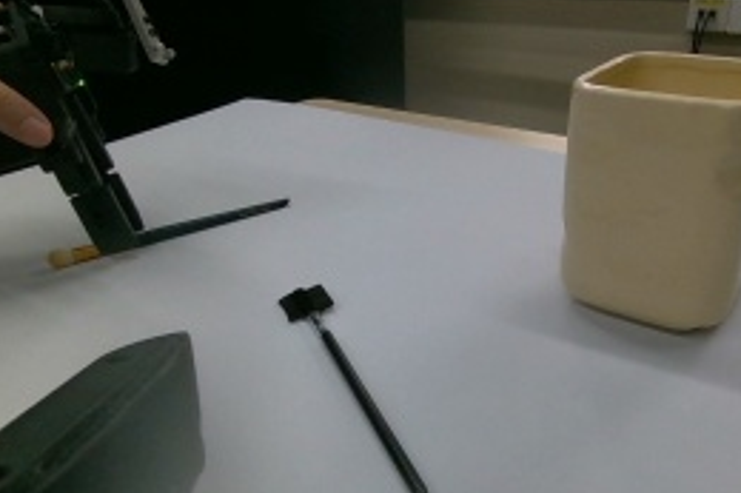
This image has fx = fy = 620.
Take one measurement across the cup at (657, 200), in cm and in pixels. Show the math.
Actual span ≈ 13.2 cm
Endpoints: (632, 317), (690, 56)
Span in the image = √((690 − 632)² + (317 − 56)²) = 267 px
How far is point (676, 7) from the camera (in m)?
1.363
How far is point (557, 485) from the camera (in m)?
0.223
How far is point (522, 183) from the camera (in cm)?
46.1
